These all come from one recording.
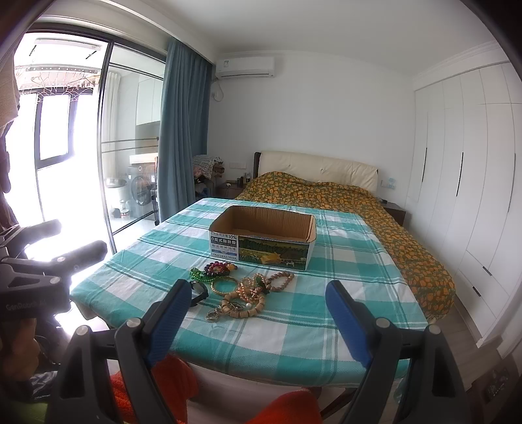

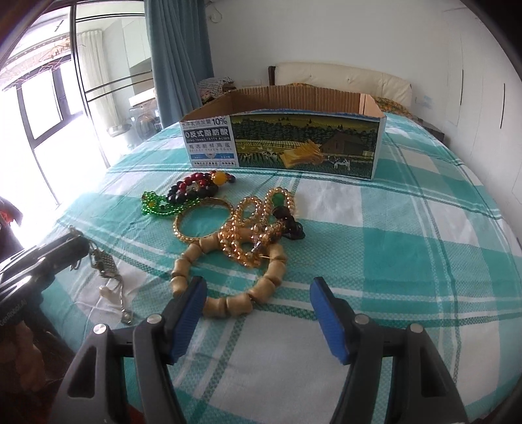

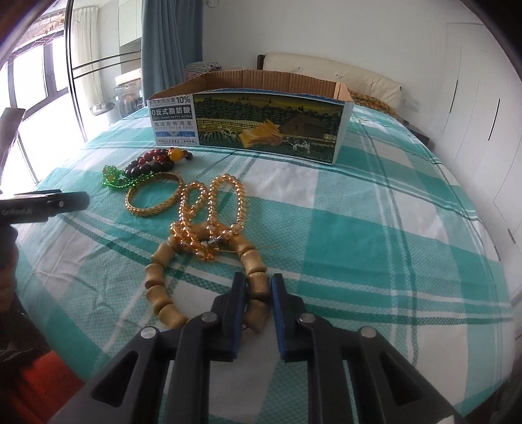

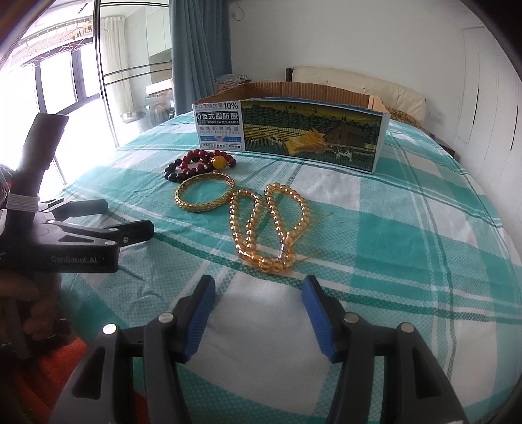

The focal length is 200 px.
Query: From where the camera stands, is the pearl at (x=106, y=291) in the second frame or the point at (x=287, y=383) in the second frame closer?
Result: The point at (x=287, y=383) in the second frame
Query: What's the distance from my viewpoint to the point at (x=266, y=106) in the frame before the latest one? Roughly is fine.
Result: Around 20cm
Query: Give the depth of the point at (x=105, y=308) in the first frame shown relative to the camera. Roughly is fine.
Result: Around 32cm
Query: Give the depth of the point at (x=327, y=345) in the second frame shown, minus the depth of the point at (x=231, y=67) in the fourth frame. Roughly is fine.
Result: -202cm
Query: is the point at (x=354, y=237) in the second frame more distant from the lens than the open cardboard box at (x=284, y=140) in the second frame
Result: Nope
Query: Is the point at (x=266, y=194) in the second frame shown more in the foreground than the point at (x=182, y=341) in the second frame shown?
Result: Nope
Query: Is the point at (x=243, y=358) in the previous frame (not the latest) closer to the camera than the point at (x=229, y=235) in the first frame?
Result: Yep
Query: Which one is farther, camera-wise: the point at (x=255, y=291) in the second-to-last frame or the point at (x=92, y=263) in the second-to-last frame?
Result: The point at (x=92, y=263) in the second-to-last frame
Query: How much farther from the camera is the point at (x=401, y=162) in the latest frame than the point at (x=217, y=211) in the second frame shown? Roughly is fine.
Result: 5cm
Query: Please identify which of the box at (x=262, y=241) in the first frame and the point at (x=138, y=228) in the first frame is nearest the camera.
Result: The box at (x=262, y=241) in the first frame
